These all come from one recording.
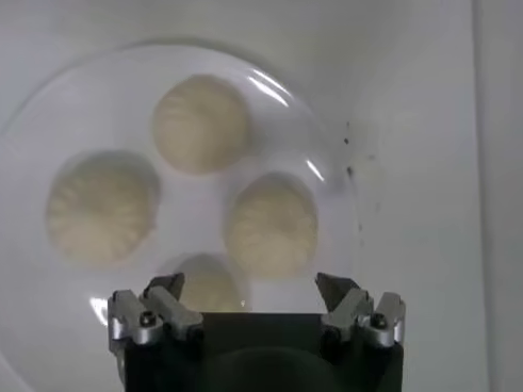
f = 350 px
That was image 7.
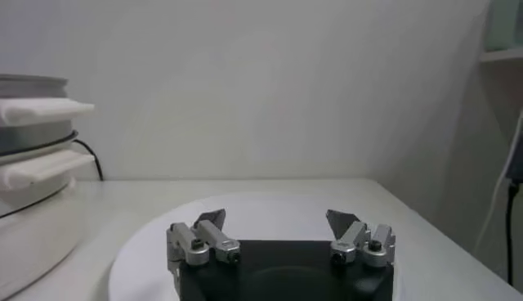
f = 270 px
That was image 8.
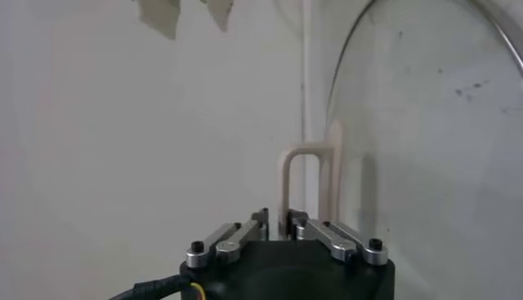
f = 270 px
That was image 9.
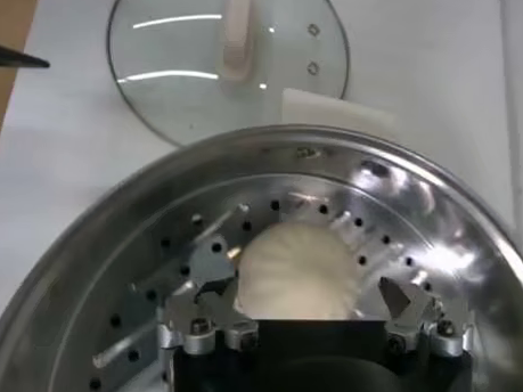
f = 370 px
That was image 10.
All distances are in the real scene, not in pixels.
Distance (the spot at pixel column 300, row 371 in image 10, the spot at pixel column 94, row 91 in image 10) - 15.4 inches
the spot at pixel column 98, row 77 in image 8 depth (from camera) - 22.3 inches
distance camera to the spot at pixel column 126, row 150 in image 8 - 23.5 inches
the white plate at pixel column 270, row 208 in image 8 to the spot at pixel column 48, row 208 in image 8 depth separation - 6.8 inches
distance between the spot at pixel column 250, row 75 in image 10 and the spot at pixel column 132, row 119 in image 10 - 5.6 inches
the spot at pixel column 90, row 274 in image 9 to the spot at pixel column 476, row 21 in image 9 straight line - 31.0 inches
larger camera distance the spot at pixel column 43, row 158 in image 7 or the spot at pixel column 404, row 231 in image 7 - The spot at pixel column 404, row 231 in image 7
